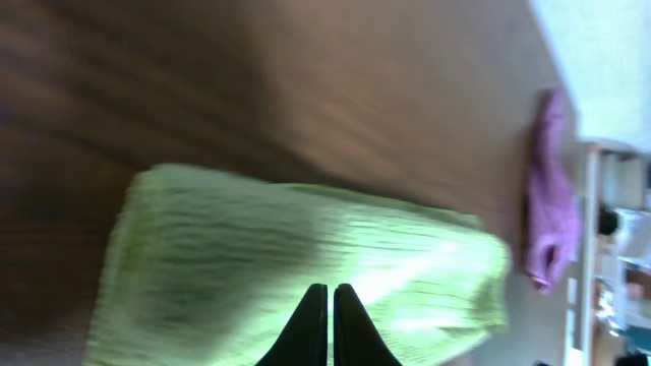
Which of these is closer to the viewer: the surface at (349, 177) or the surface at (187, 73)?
surface at (187, 73)
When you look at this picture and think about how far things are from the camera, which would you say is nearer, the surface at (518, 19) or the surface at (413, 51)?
surface at (413, 51)
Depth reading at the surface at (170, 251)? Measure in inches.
4.3
